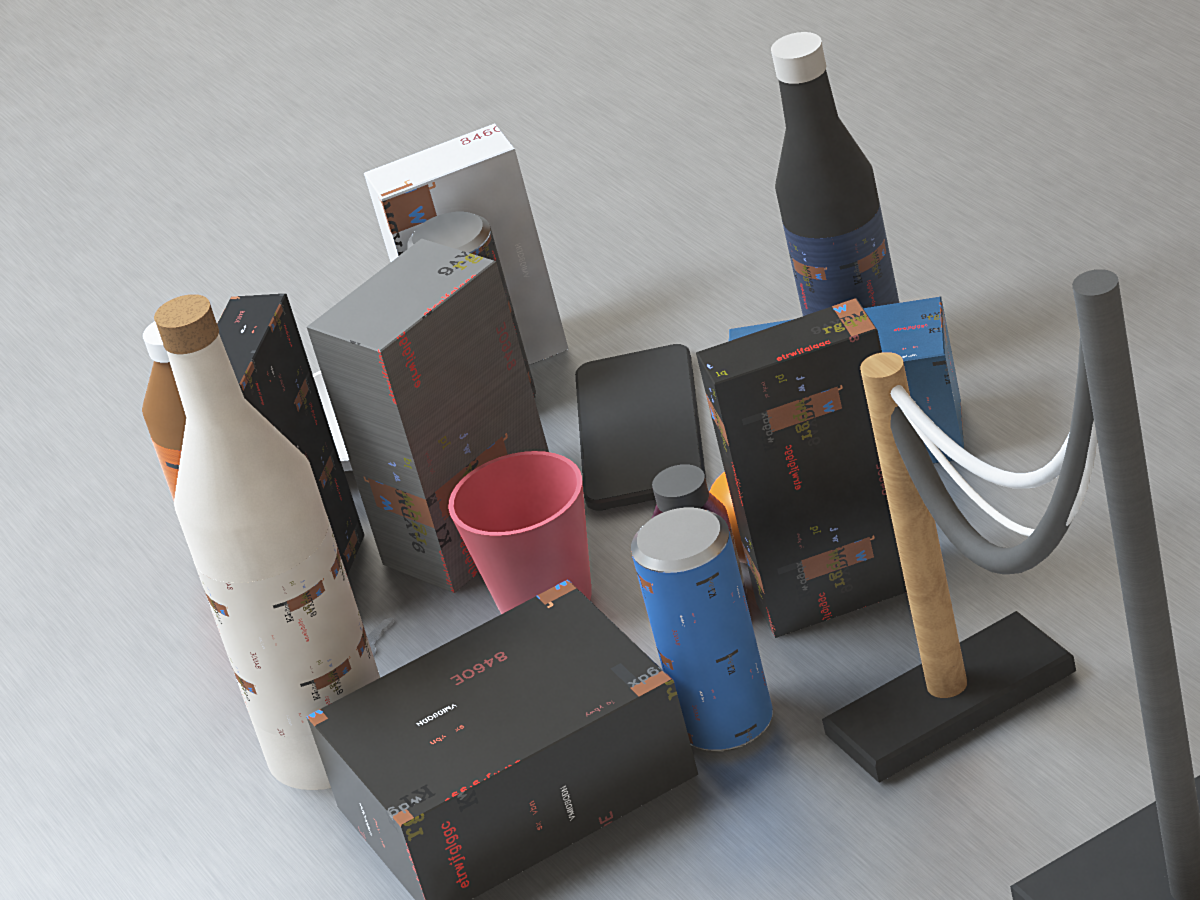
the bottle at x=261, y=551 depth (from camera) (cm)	179
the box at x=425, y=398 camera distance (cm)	194
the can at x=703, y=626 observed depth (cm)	178
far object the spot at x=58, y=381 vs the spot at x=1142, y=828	spot at x=58, y=381
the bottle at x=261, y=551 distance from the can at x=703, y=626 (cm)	24
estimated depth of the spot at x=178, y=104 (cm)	259
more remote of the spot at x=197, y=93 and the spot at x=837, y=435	spot at x=197, y=93
